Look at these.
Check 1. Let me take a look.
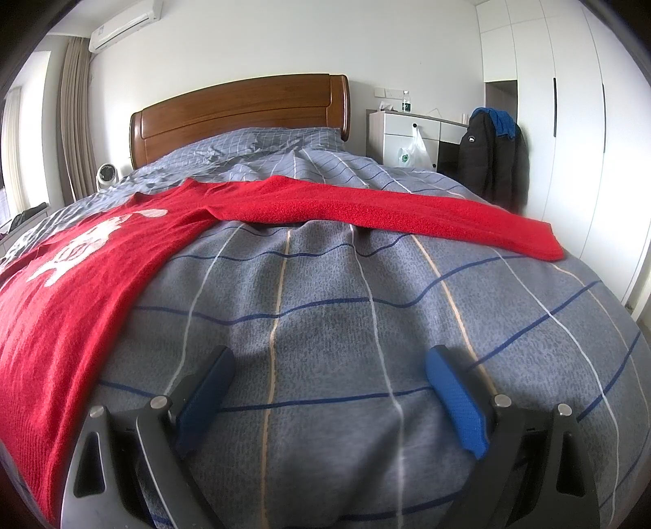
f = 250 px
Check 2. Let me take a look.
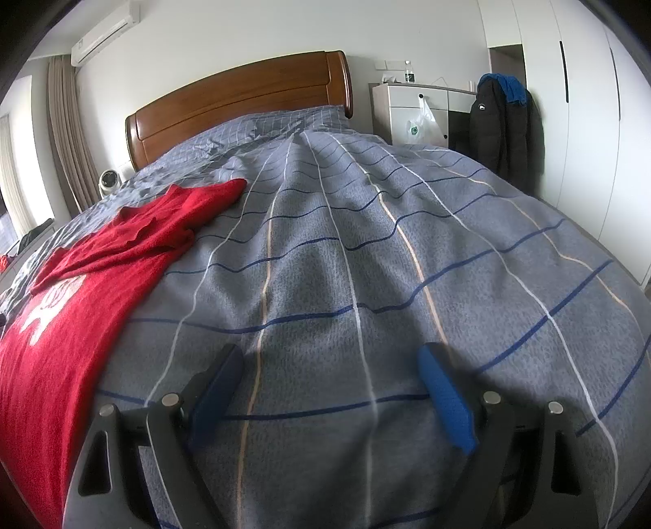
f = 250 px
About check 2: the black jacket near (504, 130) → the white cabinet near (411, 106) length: 0.60 m
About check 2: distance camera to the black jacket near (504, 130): 1.05 m
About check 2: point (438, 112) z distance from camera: 1.19 m
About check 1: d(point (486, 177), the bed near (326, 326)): 1.70 m
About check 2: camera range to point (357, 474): 0.06 m
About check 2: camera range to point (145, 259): 0.18 m
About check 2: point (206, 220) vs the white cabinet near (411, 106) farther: The white cabinet near (411, 106)
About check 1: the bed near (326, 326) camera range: 0.11 m
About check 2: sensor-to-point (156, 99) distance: 1.19 m
